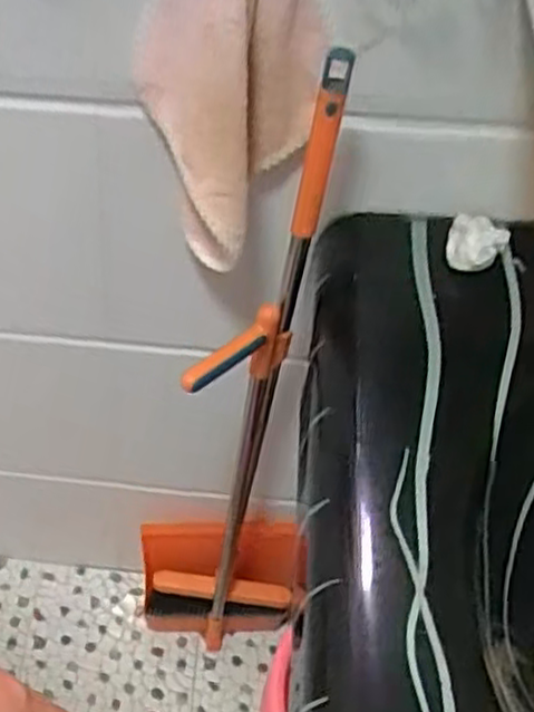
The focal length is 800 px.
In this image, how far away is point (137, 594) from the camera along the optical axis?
1.330 m

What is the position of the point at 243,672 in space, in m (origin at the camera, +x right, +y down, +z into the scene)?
(-0.034, 0.526, 1.272)

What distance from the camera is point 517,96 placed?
726 mm

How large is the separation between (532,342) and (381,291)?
0.465 feet

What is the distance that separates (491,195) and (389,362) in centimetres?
17.5

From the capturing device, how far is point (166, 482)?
116.0cm

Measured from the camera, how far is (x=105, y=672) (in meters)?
1.236

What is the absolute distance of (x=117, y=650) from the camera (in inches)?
49.70

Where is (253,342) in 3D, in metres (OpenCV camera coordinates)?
(-0.016, -0.009, 0.796)

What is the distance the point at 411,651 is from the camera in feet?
1.756

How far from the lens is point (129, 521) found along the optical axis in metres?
1.242

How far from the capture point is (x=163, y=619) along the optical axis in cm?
129.8

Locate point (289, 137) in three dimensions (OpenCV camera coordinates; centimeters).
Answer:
(1.2, -17.8, 75.0)

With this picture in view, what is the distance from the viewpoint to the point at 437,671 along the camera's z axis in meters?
0.539

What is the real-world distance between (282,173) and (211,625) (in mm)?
807

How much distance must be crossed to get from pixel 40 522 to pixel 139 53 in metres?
0.794

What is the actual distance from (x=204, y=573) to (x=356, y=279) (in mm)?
576

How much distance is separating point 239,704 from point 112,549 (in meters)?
0.333
